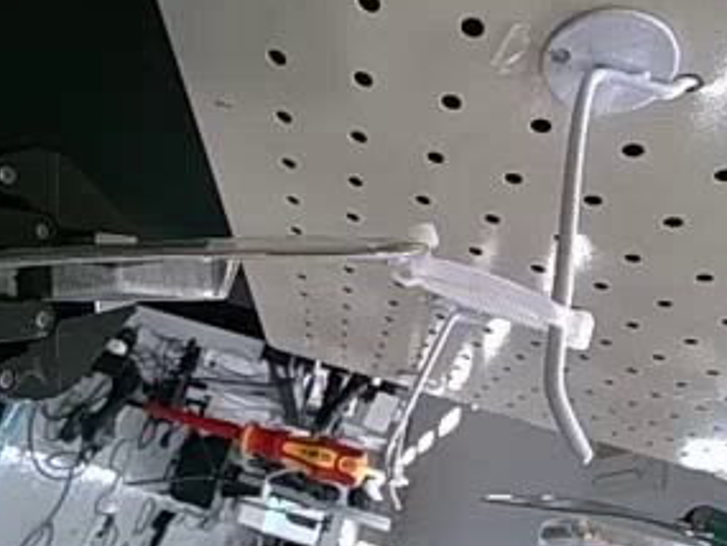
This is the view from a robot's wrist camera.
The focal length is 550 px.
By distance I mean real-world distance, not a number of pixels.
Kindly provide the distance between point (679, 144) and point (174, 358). Approx. 97.1 inches.
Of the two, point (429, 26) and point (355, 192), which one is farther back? Point (355, 192).
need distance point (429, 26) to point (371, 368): Approx. 14.2 inches.
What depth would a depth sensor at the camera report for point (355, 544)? Approx. 174.7 inches.
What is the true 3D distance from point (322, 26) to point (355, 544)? Approx. 190.5 inches.
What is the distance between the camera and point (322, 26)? Approx. 6.5 inches.
